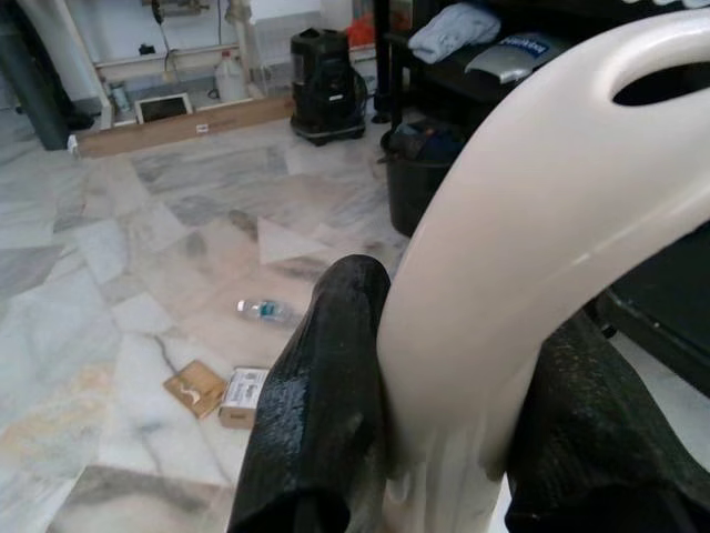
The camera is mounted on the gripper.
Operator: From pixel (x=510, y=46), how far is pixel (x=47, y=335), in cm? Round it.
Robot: ~135 cm
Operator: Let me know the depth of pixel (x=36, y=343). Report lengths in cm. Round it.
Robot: ~107 cm
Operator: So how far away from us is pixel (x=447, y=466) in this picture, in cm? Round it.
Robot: ~7 cm
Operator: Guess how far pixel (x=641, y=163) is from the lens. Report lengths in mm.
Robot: ~61 mm
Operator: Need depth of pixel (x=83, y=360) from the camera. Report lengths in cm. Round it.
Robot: ~103 cm
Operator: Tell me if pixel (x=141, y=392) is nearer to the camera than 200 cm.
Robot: Yes
